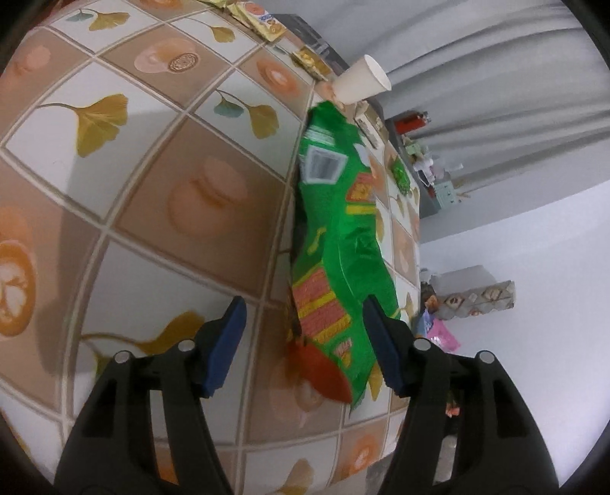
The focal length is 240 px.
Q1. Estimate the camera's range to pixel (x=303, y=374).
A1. Maybe 14.5 centimetres.

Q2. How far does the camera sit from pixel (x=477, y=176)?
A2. Close to 122.8 centimetres.

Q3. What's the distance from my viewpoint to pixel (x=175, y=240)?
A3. The depth is 11.0 centimetres.

